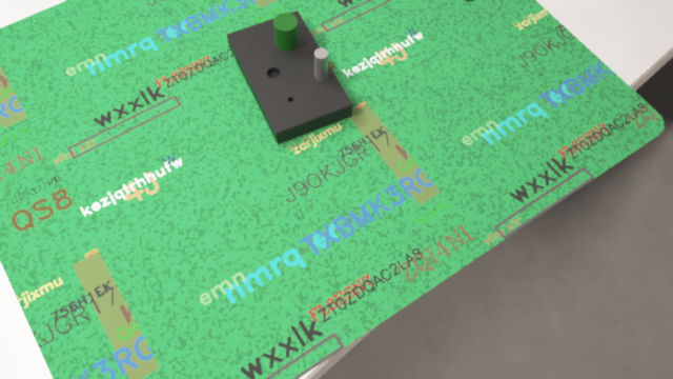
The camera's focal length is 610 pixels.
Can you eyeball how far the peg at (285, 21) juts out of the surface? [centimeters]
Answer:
2.3 cm
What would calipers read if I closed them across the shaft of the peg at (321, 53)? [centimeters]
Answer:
1.0 cm
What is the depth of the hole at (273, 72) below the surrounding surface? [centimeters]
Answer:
0.6 cm
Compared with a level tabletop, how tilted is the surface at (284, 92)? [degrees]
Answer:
1 degree
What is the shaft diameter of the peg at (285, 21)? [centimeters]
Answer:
1.8 cm
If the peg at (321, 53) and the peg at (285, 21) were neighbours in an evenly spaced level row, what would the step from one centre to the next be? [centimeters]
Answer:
4.1 cm
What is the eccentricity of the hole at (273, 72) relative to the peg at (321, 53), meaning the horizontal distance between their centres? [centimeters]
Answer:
3.6 cm
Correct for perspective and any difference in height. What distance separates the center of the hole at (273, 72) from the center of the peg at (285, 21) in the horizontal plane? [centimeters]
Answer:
3.0 cm
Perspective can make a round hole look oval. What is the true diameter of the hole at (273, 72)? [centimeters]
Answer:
1.0 cm
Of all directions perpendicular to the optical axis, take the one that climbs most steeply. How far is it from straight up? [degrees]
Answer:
62 degrees
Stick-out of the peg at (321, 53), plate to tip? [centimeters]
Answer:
2.5 cm
